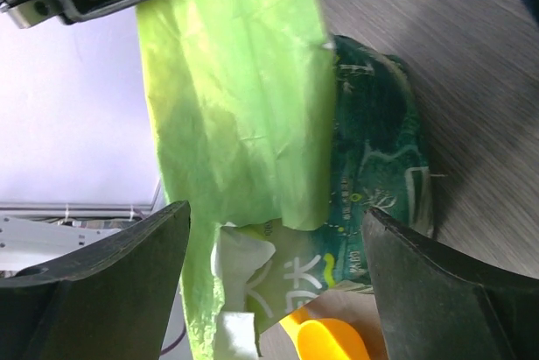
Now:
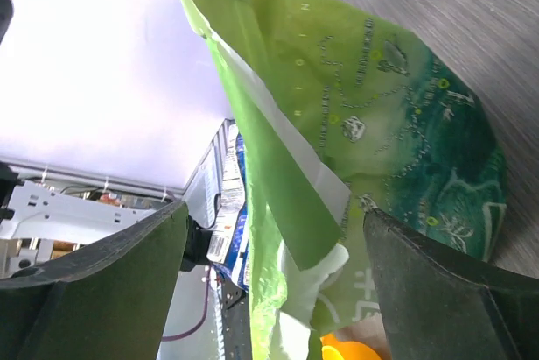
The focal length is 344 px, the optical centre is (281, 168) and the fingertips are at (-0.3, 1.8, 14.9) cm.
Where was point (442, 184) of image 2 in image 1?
[358, 159]
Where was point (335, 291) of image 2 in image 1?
[266, 285]
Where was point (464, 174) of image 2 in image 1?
[378, 145]
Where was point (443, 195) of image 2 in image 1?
[362, 170]
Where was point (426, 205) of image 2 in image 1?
[348, 182]
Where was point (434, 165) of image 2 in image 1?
[345, 141]
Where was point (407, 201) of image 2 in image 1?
[330, 182]
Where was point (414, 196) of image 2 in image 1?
[334, 176]
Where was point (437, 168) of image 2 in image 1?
[349, 144]
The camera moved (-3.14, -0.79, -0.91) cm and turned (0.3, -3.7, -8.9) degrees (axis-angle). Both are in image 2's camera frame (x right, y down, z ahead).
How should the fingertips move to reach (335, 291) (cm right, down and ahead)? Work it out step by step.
In image 1: (266, 285)
Lens distortion: small
With the camera's turn undone = (266, 285) rotated by (-0.3, 3.7, 8.9) degrees = (270, 285)
Parallax in x = 270 − 335 = -65 px
Pixels from centre = 270 − 281 = -11 px
Depth = (focal length × move right − pixels from centre × move ahead) / parallax = (344 × (-3.14) − (-11) × (-0.91)) / (-65) = (-1080.16 − 10.01) / (-65) = -1090.17 / (-65) = 16.8 cm
Right of the camera = (x − centre x) × depth / focal length = (335 − 281) × 16.8 / 344 = 2.6 cm
Down from the camera = (y − centre y) × depth / focal length = (291 − 168) × 16.8 / 344 = 6.0 cm
From the fingertips = (right, down, depth) − fingertips = (2.6, 6.0, 16.8) − (-0.3, 1.8, 14.9) = (2.9, 4.2, 1.9) cm
Between the fingers? no
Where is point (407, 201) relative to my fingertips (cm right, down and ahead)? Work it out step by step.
In image 1: (330, 182)
Lens distortion: small
With the camera's turn undone = (330, 182) rotated by (-0.3, 3.7, 8.9) degrees = (350, 193)
Parallax in x = 350 − 407 = -57 px
Pixels from centre = 350 − 281 = 69 px
Depth = (focal length × move right − pixels from centre × move ahead) / parallax = (344 × (-3.14) − 69 × (-0.91)) / (-57) = (-1080.16 − (-62.79)) / (-57) = -1017.37 / (-57) = 17.8 cm
Right of the camera = (x − centre x) × depth / focal length = (407 − 281) × 17.8 / 344 = 6.5 cm
Down from the camera = (y − centre y) × depth / focal length = (201 − 168) × 17.8 / 344 = 1.7 cm
From the fingertips = (right, down, depth) − fingertips = (6.5, 1.7, 17.8) − (-0.3, 1.8, 14.9) = (6.8, -0.1, 2.9) cm
Between the fingers? no
